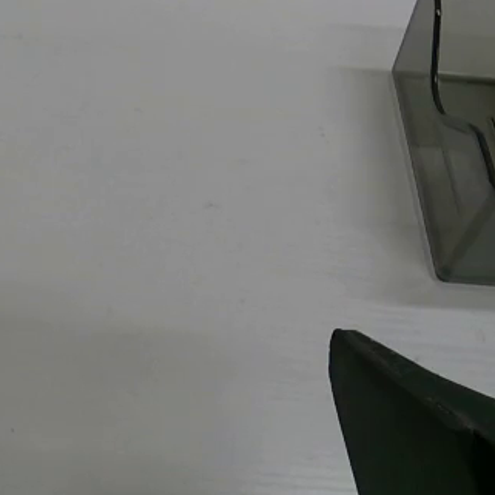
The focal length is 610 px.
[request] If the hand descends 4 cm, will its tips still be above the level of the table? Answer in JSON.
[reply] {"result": true}
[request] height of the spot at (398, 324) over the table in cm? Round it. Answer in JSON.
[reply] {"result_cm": 0}
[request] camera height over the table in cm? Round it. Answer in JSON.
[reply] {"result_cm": 22}
